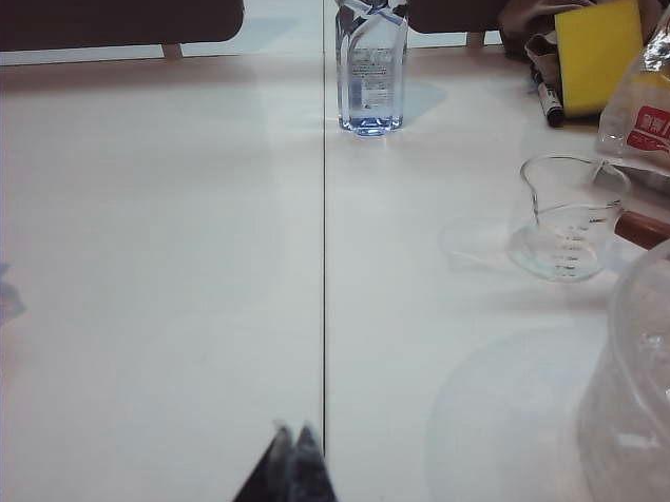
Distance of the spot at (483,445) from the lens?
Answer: 0.21 m.
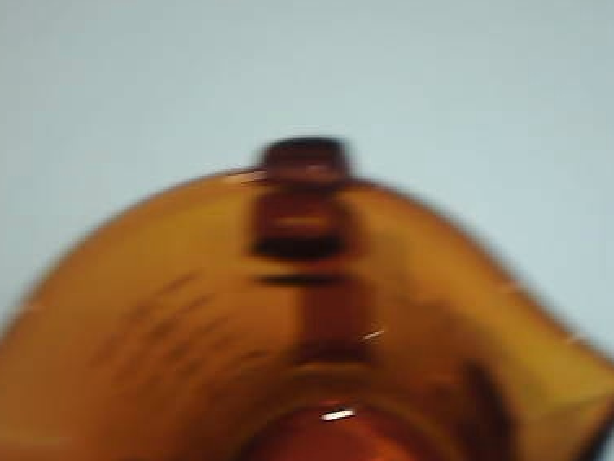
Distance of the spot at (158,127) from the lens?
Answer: 0.18 m.
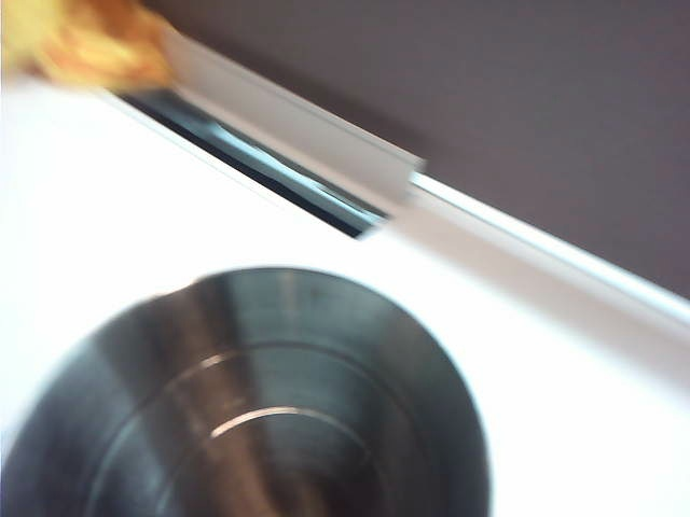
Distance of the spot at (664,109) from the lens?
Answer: 0.37 m.
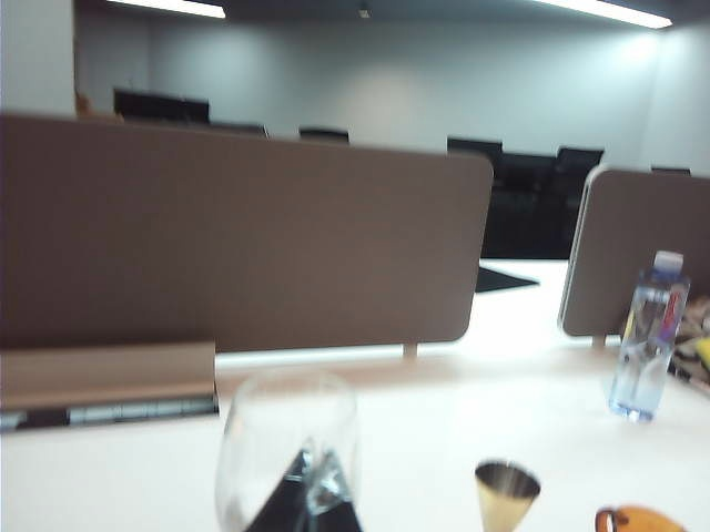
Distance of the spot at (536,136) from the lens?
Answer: 3.81 m.
